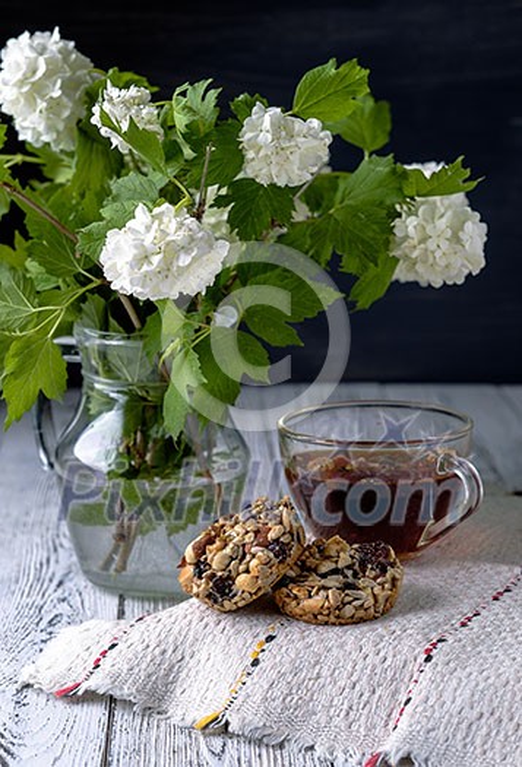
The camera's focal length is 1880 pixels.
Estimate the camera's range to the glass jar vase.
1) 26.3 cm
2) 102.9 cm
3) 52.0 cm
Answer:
2)
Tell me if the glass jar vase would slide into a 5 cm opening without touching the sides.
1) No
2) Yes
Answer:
1)
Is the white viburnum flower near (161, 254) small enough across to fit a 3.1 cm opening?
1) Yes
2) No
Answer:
2)
